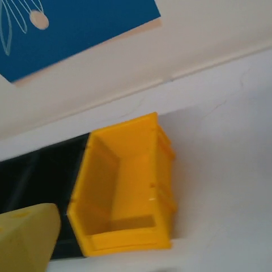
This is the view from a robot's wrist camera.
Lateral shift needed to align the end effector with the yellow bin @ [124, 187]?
Just about 7.1 cm left.
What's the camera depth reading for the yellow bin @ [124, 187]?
36.7 cm from the camera.
